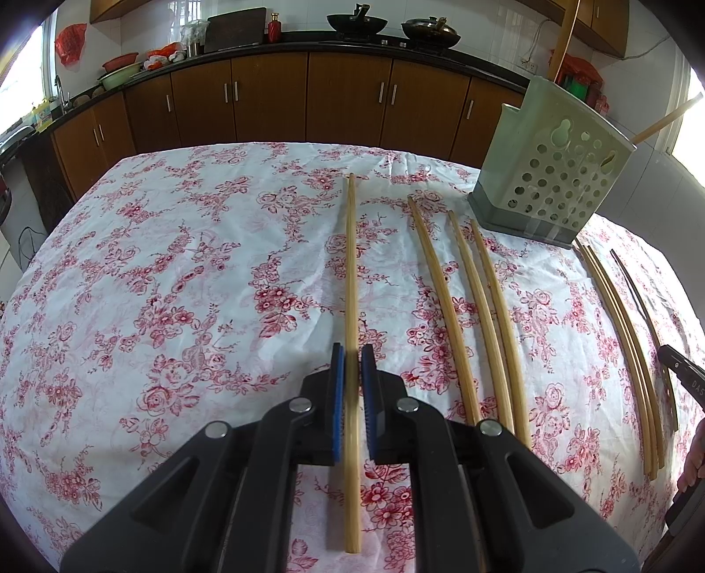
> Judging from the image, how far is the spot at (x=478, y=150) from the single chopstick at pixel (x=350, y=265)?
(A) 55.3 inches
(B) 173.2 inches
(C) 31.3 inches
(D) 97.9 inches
(A)
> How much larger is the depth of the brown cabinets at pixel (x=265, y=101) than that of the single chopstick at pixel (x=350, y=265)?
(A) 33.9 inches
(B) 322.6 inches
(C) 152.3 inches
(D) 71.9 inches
(A)
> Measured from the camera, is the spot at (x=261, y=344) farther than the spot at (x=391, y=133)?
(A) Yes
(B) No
(B)
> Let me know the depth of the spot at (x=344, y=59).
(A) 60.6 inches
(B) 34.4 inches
(B)
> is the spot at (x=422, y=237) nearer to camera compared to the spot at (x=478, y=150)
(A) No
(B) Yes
(B)
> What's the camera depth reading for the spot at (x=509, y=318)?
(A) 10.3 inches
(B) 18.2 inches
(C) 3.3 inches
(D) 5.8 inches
(D)
